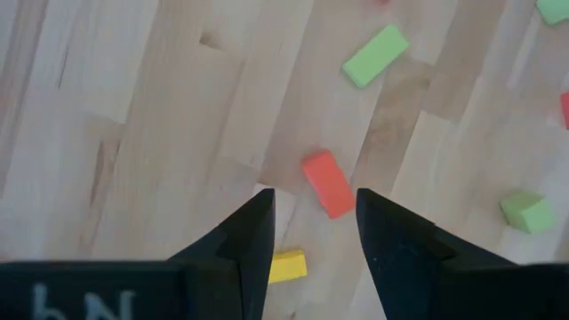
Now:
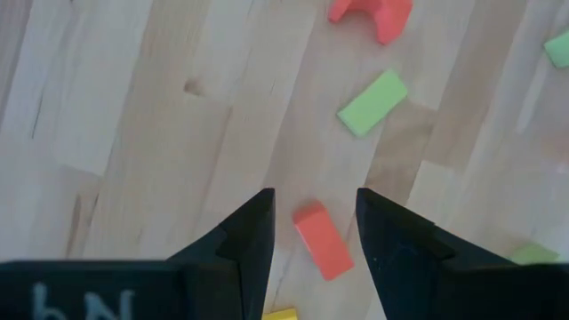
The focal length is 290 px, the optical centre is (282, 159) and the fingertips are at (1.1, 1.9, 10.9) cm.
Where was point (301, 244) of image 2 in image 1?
[308, 185]
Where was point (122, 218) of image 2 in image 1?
[142, 165]
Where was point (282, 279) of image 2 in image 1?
[289, 222]
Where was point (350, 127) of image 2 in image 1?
[354, 79]
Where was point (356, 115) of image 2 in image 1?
[359, 67]
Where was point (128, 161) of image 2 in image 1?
[147, 109]
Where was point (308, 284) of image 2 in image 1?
[314, 224]
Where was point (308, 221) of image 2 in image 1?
[315, 166]
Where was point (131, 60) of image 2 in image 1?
[150, 14]
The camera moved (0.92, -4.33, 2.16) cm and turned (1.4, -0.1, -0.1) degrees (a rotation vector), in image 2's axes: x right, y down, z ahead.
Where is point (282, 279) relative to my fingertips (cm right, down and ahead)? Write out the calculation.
Match in image 1: (289, 222)
Lens distortion: small
Corrected for the turn = (289, 222) rotated by (-1.4, 0.1, 0.1) degrees = (289, 229)
Shift in y = 229 − 279 = -50 px
Pixels from centre = 229 − 159 = 70 px
Depth = (focal length × move down − pixels from centre × move ahead) / shift = (290 × (-4.33) − 70 × 2.16) / (-50) = (-1255.7 − 151.2) / (-50) = -1406.9 / (-50) = 28.1 cm
Right of the camera ≈ -0.1 cm
Down from the camera ≈ 11.8 cm
From the fingertips = (right, down, depth) − fingertips = (-0.1, 11.8, 28.1) − (1.1, 1.9, 10.9) = (-1.2, 9.9, 17.2) cm
If I closed now, would that point be between the fingertips? no
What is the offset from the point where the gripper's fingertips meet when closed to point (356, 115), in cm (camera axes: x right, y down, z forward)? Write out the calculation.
Match in image 1: (359, 67)
Lens distortion: small
Corrected for the turn = (359, 67) rotated by (-1.4, 0.1, 0.1) degrees = (359, 75)
Shift in y = 75 − 115 = -40 px
Pixels from centre = 75 − 159 = -84 px
Depth = (focal length × move down − pixels from centre × move ahead) / shift = (290 × (-4.33) − (-84) × 2.16) / (-40) = (-1255.7 − (-181.44)) / (-40) = -1074.26 / (-40) = 26.9 cm
Right of the camera = (x − centre x) × depth / focal length = (356 − 282) × 26.9 / 290 = 6.9 cm
Down from the camera = (y − centre y) × depth / focal length = (115 − 159) × 26.9 / 290 = -4.1 cm
From the fingertips = (right, down, depth) − fingertips = (6.9, -4.1, 26.9) − (1.1, 1.9, 10.9) = (5.8, -6.0, 16.0) cm
If I closed now, would that point be between the fingertips? no
